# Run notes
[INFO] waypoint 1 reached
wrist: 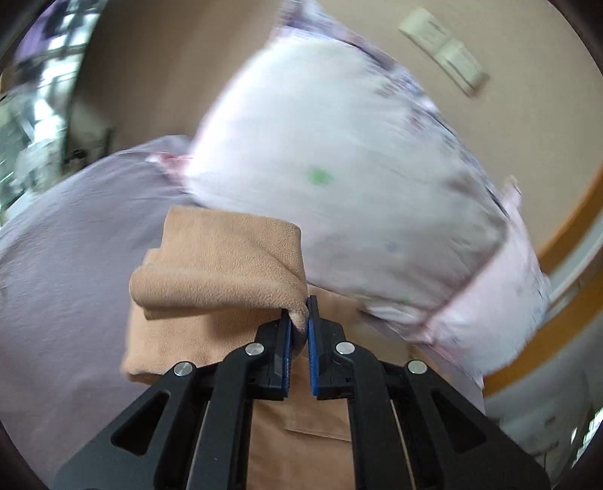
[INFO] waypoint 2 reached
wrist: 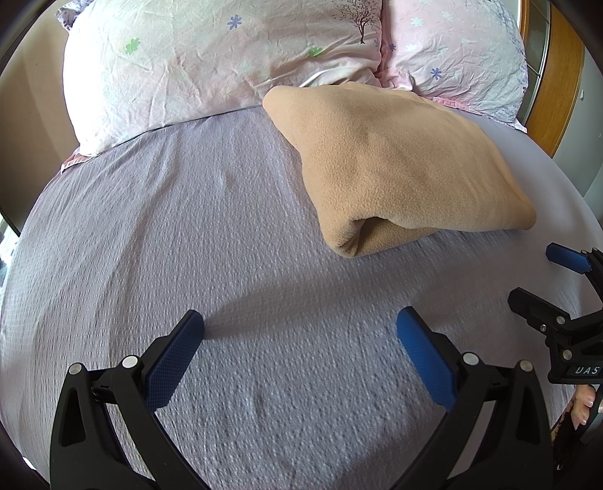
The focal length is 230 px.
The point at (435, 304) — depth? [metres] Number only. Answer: 0.127
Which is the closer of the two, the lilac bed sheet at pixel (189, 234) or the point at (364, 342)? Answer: point at (364, 342)
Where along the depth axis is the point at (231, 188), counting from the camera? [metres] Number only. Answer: 0.180
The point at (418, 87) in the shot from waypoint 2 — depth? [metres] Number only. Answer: 0.310
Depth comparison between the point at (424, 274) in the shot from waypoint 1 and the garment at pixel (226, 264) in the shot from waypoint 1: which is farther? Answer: point at (424, 274) in the shot from waypoint 1
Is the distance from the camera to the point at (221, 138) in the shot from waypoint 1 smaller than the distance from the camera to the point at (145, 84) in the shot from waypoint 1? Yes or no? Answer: Yes
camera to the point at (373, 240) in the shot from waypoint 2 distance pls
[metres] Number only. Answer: 0.133
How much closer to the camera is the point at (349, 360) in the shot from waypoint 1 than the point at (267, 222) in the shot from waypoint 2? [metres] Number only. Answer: 0.088
